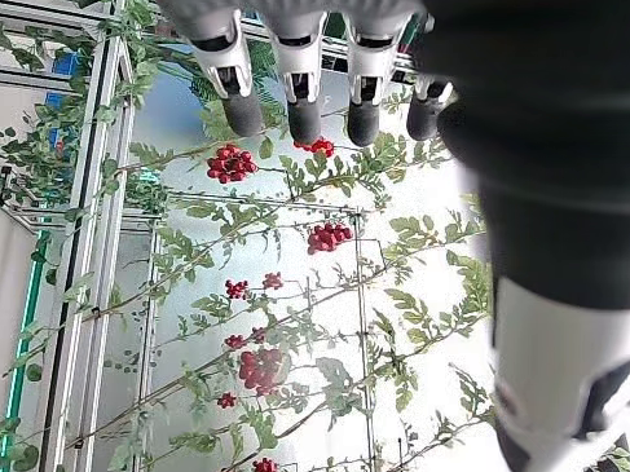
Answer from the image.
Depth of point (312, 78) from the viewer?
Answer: Around 172 mm
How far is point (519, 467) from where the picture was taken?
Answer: Around 82 mm
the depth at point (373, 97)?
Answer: Around 171 mm
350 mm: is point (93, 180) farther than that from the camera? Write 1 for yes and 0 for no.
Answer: 1
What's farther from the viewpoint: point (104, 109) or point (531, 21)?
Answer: Point (104, 109)
